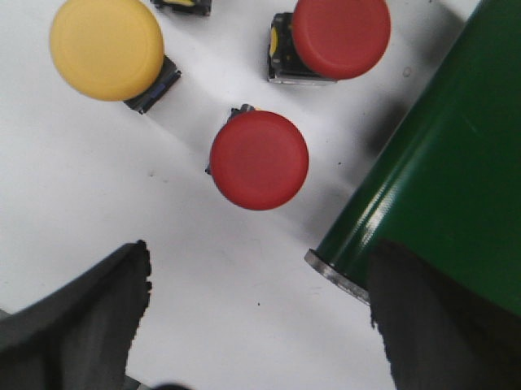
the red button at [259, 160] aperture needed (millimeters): 37
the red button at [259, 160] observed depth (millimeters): 150
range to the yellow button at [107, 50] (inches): 5.5
